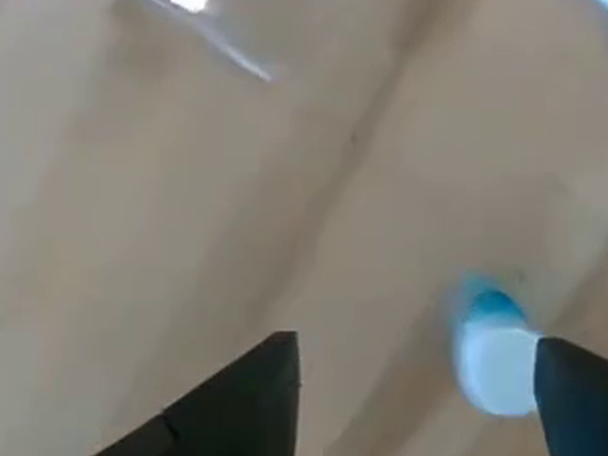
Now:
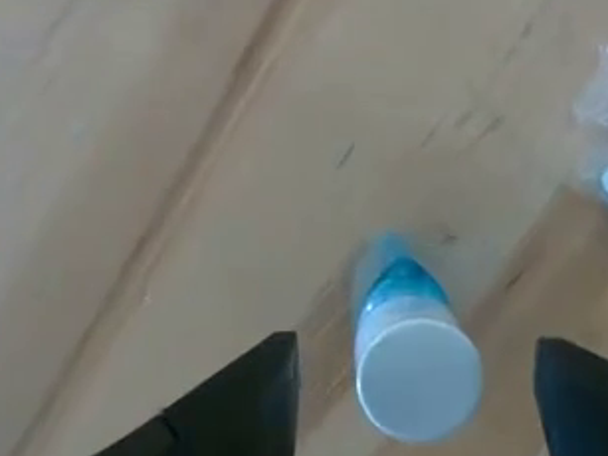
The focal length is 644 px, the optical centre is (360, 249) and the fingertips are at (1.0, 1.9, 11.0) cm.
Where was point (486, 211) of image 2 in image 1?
[552, 253]
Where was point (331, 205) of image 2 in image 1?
[426, 249]
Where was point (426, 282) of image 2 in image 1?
[510, 306]
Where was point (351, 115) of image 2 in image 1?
[441, 182]
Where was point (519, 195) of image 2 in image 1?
[579, 241]
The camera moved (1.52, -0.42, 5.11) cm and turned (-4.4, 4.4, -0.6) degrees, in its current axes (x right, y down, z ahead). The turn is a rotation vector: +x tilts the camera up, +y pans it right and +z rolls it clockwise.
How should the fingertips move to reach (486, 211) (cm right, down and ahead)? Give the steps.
Match in image 1: (552, 253)
Lens distortion: small
Corrected for the turn = (552, 253) rotated by (4.4, -4.4, 0.6) degrees = (500, 206)
Shift in x = 500 - 486 = 14 px
Pixels from centre = 500 - 360 = 140 px
Depth = (focal length × move right - pixels from centre × move ahead) / shift = (644 × 1.52 - 140 × 5.11) / 14 = (978.88 - 715.4) / 14 = 263.48 / 14 = 18.8 cm
Right of the camera = (x - centre x) × depth / focal length = (486 - 360) × 18.8 / 644 = 3.7 cm
Down from the camera = (y - centre y) × depth / focal length = (211 - 249) × 18.8 / 644 = -1.1 cm
From the fingertips = (right, down, depth) - fingertips = (3.7, -1.1, 18.8) - (1.0, 1.9, 11.0) = (2.7, -3.0, 7.8) cm
Between the fingers? no
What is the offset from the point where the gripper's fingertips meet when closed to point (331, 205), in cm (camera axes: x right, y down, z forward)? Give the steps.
Match in image 1: (426, 249)
Lens distortion: small
Corrected for the turn = (426, 249) rotated by (4.4, -4.4, 0.6) degrees = (377, 200)
Shift in x = 377 - 331 = 46 px
Pixels from centre = 377 - 360 = 17 px
Depth = (focal length × move right - pixels from centre × move ahead) / shift = (644 × 1.52 - 17 × 5.11) / 46 = (978.88 - 86.87) / 46 = 892.01 / 46 = 19.4 cm
Right of the camera = (x - centre x) × depth / focal length = (331 - 360) × 19.4 / 644 = -0.9 cm
Down from the camera = (y - centre y) × depth / focal length = (205 - 249) × 19.4 / 644 = -1.3 cm
From the fingertips = (right, down, depth) - fingertips = (-0.9, -1.3, 19.4) - (1.0, 1.9, 11.0) = (-1.9, -3.2, 8.4) cm
Between the fingers? no
